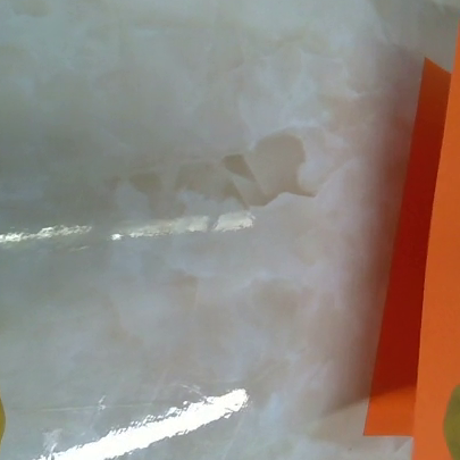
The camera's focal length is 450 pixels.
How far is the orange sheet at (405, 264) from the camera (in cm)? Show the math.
Physical size ≈ 18.8 cm
Opposite edges: (387, 434), (428, 60)
Size in the image = √((428 − 387)² + (434 − 60)²) = 376 px
Distance = focal length × physical size ÷ size in the image = 450 × 18.8 ÷ 376 = 22.5 cm
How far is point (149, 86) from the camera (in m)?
0.146
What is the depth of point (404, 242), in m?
0.220
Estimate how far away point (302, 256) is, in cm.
18.4
